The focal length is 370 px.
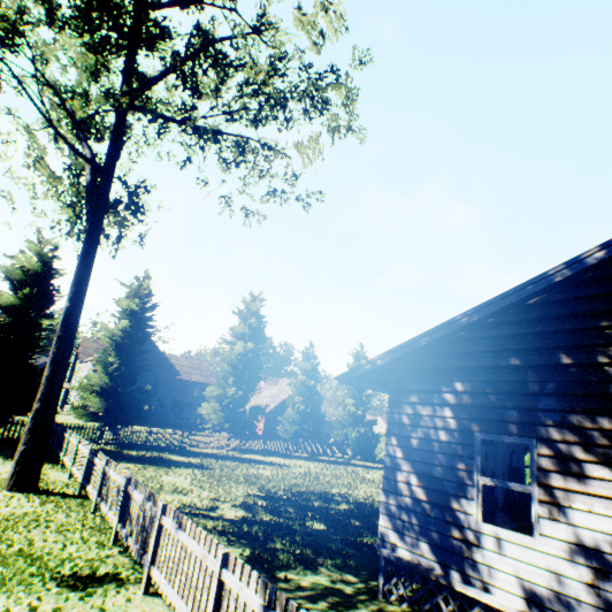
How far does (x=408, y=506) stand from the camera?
23.4 feet

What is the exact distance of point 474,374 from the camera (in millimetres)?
6899

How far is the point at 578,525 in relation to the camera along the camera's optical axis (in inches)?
198

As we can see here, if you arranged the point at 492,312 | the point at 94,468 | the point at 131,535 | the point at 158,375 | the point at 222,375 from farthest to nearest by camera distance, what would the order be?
the point at 158,375 → the point at 222,375 → the point at 94,468 → the point at 131,535 → the point at 492,312

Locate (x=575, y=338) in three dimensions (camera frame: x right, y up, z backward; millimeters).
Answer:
(4385, -544, -5754)

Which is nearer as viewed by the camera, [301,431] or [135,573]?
[135,573]

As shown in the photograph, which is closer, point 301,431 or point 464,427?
point 464,427

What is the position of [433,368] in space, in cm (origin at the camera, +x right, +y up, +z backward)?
(271, -135, -764)

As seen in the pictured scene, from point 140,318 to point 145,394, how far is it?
5.45m

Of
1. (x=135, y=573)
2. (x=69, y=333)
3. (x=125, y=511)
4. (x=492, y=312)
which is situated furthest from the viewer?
(x=69, y=333)

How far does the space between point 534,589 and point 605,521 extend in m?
1.51

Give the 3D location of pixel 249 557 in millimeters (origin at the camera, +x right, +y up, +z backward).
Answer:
(-1299, -5808, -8341)

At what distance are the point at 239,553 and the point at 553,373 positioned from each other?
7813 mm

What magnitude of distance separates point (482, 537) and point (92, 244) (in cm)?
1449

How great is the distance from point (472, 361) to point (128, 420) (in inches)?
1004

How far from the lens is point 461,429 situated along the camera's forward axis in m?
6.77

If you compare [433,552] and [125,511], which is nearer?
[433,552]

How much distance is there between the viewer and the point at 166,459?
21.3 m

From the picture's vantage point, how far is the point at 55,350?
12734mm

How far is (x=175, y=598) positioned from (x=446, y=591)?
14.9ft

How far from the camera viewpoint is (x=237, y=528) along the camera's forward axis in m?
10.5

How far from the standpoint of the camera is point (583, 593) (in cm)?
476

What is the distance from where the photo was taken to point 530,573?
5287mm
